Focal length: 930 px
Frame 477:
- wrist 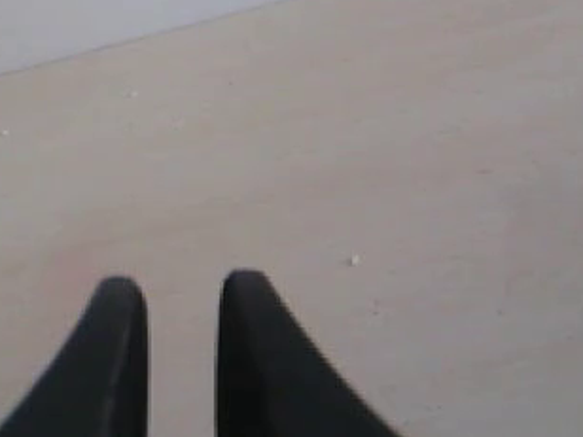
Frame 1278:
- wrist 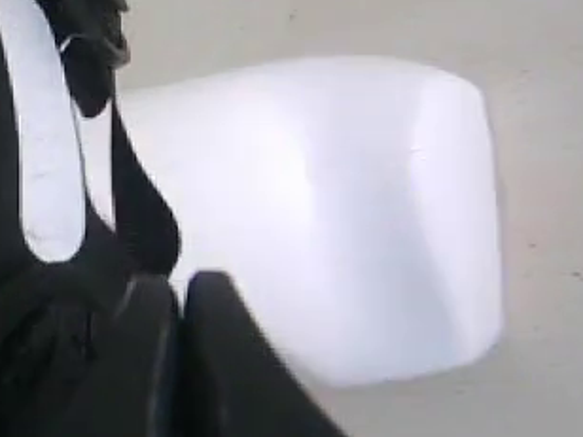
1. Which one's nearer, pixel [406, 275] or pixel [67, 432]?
pixel [67, 432]
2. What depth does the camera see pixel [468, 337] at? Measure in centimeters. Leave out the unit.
38.6
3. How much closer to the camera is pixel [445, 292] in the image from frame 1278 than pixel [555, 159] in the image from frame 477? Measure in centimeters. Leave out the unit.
10.3
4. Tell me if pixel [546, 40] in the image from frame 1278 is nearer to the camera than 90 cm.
Yes.
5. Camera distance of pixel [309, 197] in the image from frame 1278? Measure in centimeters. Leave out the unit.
37.7
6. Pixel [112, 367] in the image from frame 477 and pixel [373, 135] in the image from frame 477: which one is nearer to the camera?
pixel [112, 367] in the image from frame 477
